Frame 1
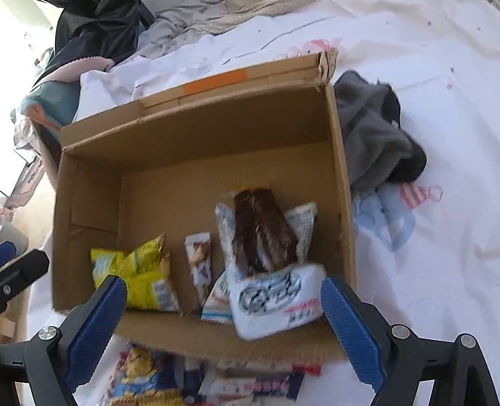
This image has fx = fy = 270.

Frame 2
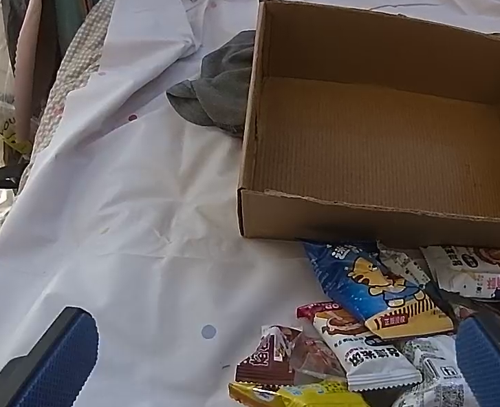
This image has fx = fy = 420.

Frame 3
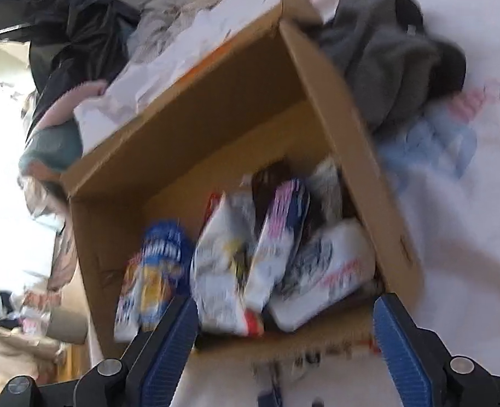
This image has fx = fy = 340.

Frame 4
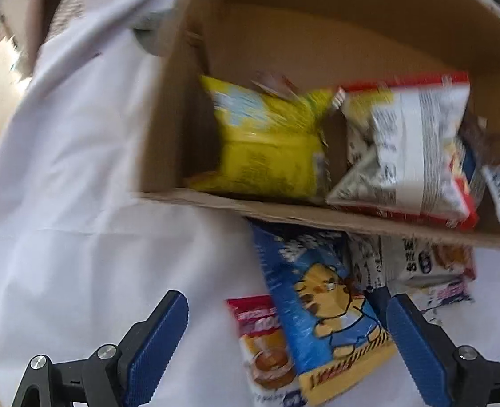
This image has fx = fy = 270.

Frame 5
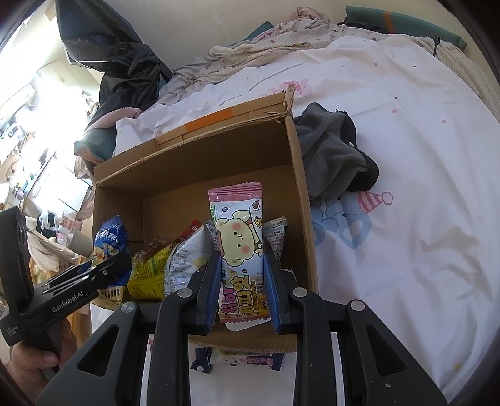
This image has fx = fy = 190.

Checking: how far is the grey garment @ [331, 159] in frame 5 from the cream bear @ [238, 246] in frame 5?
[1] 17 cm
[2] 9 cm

[1] 17 cm

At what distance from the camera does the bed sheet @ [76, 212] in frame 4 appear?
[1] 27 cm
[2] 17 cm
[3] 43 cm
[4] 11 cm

[2] 17 cm

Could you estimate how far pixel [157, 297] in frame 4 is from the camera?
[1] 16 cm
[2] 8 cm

[1] 16 cm

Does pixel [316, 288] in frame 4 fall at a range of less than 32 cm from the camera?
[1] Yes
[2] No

[1] Yes

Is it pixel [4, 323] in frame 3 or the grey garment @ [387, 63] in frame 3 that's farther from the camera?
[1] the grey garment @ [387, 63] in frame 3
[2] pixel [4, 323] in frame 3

[2] pixel [4, 323] in frame 3

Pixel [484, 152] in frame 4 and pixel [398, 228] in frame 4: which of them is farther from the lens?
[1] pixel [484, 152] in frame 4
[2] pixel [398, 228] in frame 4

[1] pixel [484, 152] in frame 4

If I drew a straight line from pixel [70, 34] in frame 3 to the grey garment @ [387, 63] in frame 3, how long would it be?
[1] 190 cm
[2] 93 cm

[2] 93 cm

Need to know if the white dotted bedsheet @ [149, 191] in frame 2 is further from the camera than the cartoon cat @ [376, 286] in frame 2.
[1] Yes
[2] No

[1] Yes

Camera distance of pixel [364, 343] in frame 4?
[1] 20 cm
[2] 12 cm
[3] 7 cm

[2] 12 cm

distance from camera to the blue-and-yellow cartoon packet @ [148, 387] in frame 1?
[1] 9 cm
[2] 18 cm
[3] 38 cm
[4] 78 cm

[2] 18 cm

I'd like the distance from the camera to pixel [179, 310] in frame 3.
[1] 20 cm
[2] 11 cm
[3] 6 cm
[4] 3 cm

[2] 11 cm

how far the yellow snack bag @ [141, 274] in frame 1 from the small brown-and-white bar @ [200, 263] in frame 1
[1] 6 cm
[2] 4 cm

[1] 6 cm

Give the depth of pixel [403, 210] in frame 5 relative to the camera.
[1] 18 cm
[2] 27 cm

[1] 18 cm

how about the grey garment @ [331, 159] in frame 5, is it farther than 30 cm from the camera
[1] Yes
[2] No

[2] No

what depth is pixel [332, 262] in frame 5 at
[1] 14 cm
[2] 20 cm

[2] 20 cm

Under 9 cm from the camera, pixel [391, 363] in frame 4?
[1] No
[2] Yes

[1] No

